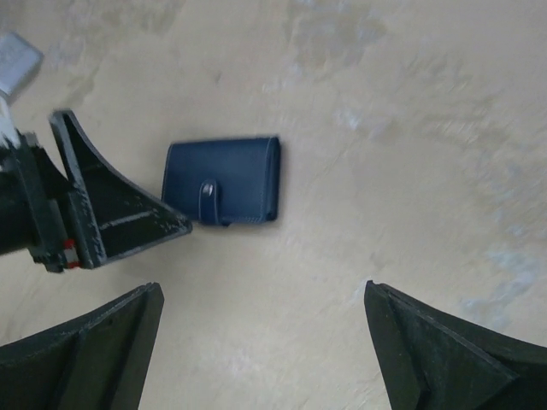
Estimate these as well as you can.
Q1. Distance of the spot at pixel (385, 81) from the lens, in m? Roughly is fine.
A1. 0.30 m

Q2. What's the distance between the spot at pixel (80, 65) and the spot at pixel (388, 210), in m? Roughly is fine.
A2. 0.40 m

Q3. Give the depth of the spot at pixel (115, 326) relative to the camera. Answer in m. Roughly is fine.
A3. 0.10 m

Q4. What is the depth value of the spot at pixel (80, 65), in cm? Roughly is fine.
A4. 45 cm

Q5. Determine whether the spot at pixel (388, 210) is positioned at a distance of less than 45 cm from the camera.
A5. Yes

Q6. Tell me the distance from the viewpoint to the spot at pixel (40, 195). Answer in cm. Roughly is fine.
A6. 23 cm

